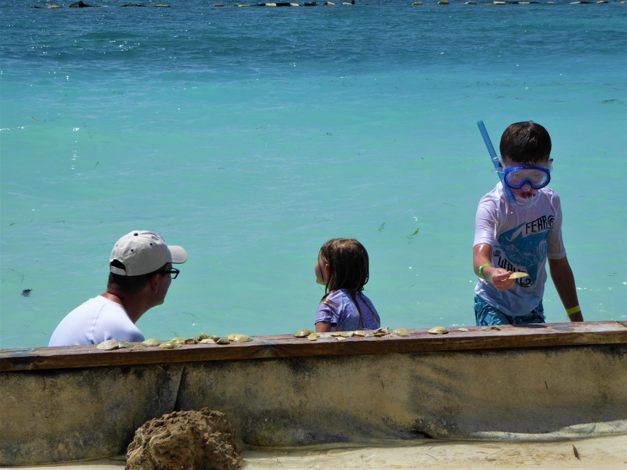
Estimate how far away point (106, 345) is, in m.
5.129
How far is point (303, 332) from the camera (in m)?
5.406
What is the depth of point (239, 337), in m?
5.371
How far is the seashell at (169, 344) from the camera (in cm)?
516.0
